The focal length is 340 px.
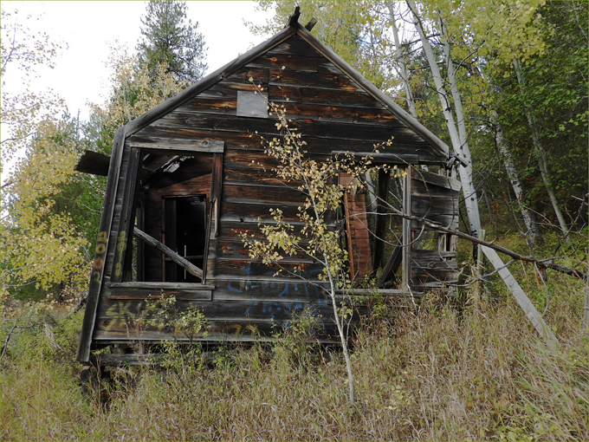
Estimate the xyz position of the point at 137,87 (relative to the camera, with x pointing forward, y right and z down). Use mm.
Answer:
(16516, -7660, -6478)

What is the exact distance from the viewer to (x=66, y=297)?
1594 centimetres

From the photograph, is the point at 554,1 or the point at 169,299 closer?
the point at 169,299

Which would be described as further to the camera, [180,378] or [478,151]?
[478,151]

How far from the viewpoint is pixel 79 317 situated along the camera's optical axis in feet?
27.9

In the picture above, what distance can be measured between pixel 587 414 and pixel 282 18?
1581cm

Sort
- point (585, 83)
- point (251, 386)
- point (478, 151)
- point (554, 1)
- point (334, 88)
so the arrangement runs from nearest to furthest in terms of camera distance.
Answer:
point (251, 386), point (334, 88), point (585, 83), point (554, 1), point (478, 151)

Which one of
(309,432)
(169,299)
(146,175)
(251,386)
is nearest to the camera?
(309,432)

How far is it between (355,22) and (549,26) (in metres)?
5.50

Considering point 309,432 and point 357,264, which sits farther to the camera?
point 357,264

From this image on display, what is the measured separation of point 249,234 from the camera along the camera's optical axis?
5.08m

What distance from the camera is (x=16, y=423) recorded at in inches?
152

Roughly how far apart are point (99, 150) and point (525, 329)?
15.8 meters

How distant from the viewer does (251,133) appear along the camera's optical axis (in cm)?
527

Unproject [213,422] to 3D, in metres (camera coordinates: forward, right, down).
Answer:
(3.43, -0.82, 2.04)

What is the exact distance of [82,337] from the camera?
4594mm

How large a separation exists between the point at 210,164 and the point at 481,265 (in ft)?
17.5

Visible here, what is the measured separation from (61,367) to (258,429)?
466 centimetres

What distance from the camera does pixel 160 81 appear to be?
1688 centimetres

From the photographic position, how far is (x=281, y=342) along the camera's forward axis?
15.2 ft

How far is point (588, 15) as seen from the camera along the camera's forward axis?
872cm

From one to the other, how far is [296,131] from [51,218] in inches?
374

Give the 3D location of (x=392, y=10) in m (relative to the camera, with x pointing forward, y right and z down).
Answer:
(9.66, 2.80, -5.99)
